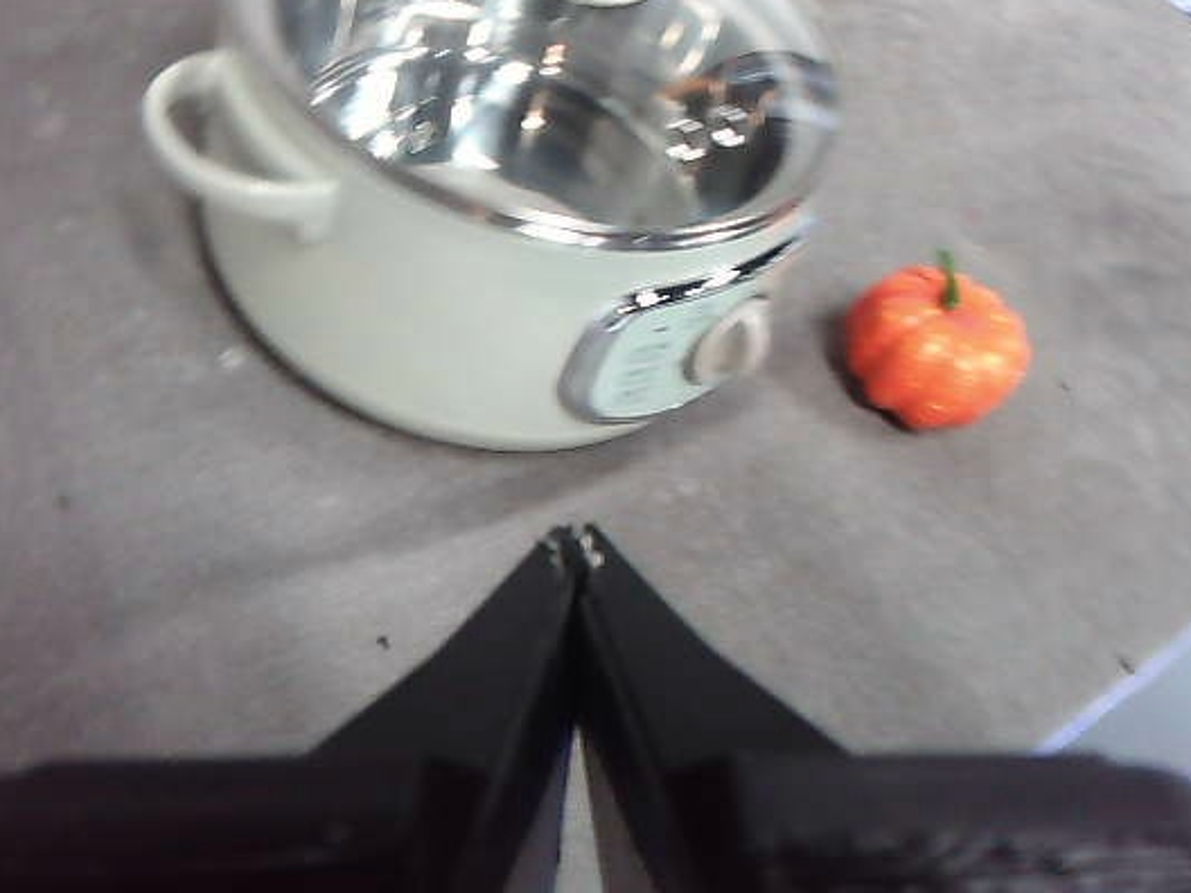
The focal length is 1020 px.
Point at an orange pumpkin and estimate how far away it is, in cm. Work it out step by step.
Location: (941, 350)
Edges: (872, 286), (994, 407)
Span in the image = √((994 − 872)² + (407 − 286)²) = 172 px
Actual span ≈ 8.0 cm
Depth = focal length × actual span / span in the image = 1020 × 8.0 / 172 = 47.4 cm
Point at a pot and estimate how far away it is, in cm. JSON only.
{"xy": [519, 120], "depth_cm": 50.4}
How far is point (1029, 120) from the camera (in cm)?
72.7
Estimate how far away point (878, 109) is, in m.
0.684
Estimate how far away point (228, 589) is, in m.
0.368
